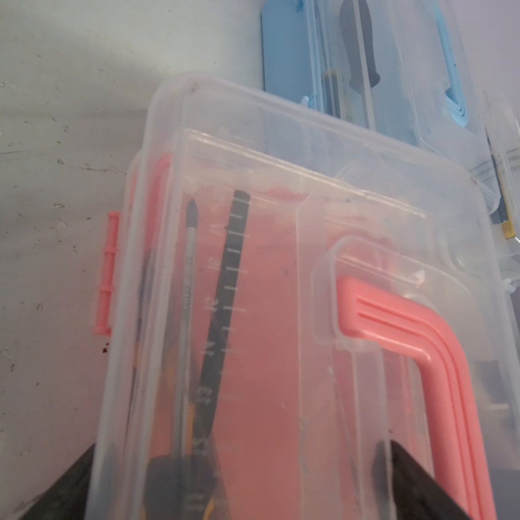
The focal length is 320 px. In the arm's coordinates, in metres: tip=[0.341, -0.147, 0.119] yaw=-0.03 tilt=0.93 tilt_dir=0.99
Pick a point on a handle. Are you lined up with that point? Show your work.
Handle: pixel (384, 318)
Spot straight below the gripper: (139, 424)
Gap right in the picture: about 0.027 m
Gap up in the picture: about 0.038 m
Picture right, in the arm's axes = (cos(yaw), sin(yaw)) = (cos(-0.03), sin(-0.03)) = (1.000, -0.030)
Picture up, in the arm's axes = (-sin(yaw), cos(yaw)) = (0.030, 1.000)
Move = gap right * picture right + gap up * picture up = 0.027 * (1.000, -0.030) + 0.038 * (0.030, 1.000) = (0.028, 0.037) m
Target = tip + move = (0.341, -0.147) + (0.028, 0.037) = (0.369, -0.110) m
Distance to move = sqrt(0.028^2 + 0.037^2) = 0.046 m
Lined up (within 0.02 m)? 0.046 >= 0.02, so no
